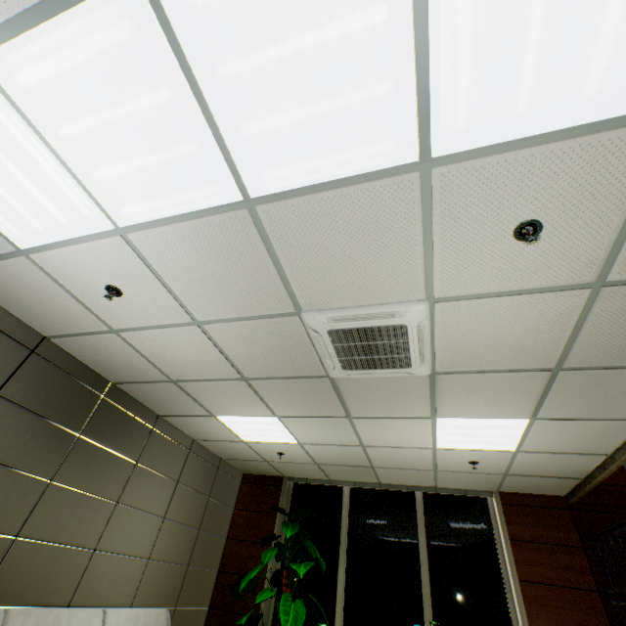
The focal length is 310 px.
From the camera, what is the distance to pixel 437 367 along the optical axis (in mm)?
2885

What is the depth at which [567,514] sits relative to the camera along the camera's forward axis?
5016mm

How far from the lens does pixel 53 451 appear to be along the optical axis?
135 inches

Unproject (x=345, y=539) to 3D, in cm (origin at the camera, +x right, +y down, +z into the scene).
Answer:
(60, 414, 572)

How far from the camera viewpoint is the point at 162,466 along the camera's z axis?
485cm

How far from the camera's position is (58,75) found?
1494mm

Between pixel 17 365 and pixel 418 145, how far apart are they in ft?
13.6

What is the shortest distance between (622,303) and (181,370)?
155 inches

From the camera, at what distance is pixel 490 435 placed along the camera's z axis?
3.82 m

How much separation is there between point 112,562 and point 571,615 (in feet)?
20.3

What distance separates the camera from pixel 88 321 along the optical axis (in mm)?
3092

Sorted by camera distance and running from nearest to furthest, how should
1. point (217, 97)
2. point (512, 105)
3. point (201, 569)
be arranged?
point (512, 105) < point (217, 97) < point (201, 569)

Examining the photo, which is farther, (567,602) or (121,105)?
(567,602)

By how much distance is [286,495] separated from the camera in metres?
6.46

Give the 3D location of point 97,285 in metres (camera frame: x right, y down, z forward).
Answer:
(-1.82, -0.24, 2.65)

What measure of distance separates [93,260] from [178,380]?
6.25 ft

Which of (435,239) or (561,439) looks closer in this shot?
(435,239)

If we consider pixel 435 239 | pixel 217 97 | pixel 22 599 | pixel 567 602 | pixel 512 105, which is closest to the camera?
pixel 512 105

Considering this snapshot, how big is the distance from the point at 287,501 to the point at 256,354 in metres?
4.80

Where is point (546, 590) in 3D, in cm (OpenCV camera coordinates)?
(339, 402, 454)

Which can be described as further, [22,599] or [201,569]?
[201,569]

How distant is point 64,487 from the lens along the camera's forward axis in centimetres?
350

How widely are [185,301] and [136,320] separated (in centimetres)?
69
